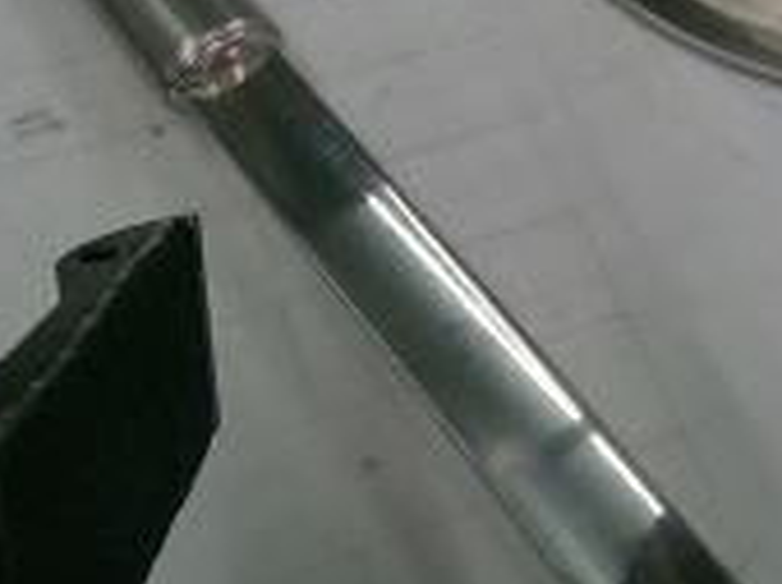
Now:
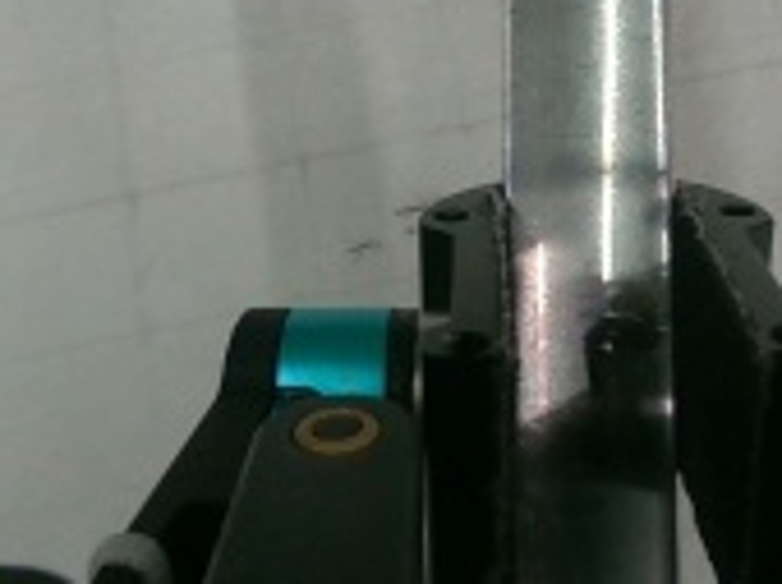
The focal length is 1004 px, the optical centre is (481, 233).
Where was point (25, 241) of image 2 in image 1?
out of view
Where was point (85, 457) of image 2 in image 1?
out of view
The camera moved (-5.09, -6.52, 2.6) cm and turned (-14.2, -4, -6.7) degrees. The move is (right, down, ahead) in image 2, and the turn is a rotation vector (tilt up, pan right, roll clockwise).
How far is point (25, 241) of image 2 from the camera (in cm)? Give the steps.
In image 1: out of view, so can't triangulate
Estimated depth: about 13.6 cm
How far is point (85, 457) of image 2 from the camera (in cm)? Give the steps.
In image 1: out of view, so can't triangulate
Estimated depth: about 12.7 cm
